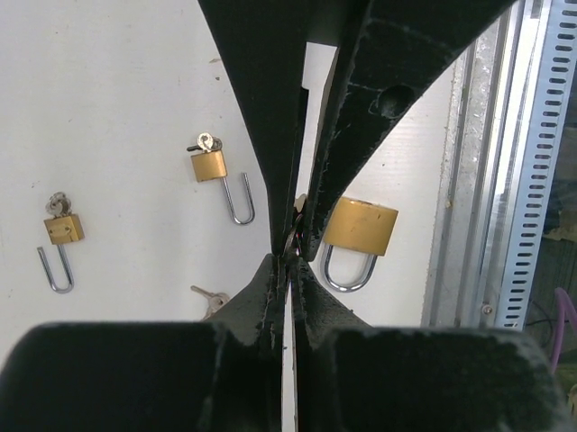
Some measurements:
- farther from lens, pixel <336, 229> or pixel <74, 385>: pixel <336, 229>
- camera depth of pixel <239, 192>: 14.1 inches
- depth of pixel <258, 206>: 14.2 inches
